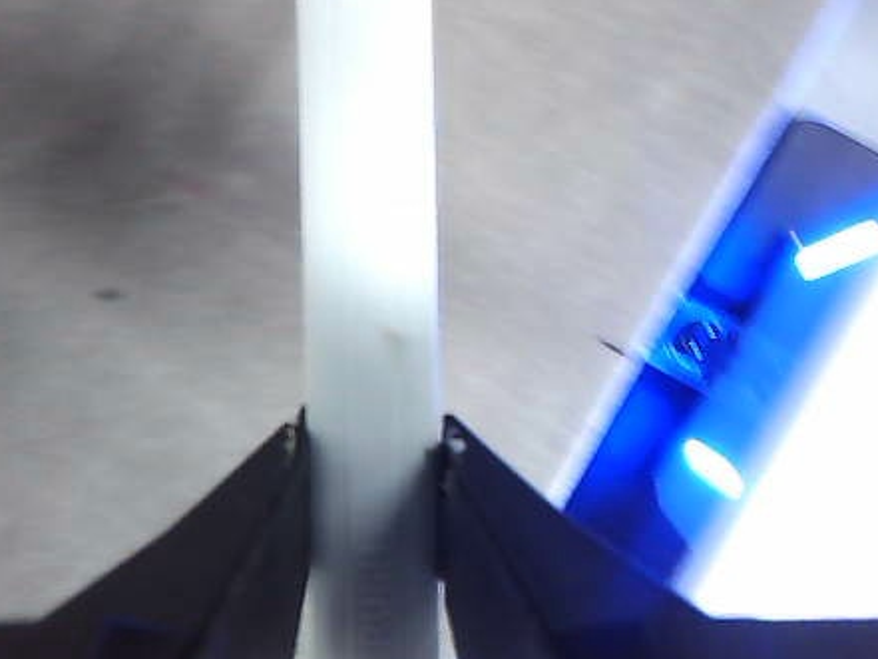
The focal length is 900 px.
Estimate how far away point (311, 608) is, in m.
0.118
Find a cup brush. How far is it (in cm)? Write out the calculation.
Position in the image: (365, 184)
Edges: (304, 263), (437, 260)
Size in the image = √((437 − 304)² + (263 − 260)²) = 133 px
Real size ≈ 1.7 cm
Depth = focal length × real size / size in the image = 900 × 1.7 / 133 = 11.5 cm
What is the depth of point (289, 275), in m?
0.281
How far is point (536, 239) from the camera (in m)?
0.277
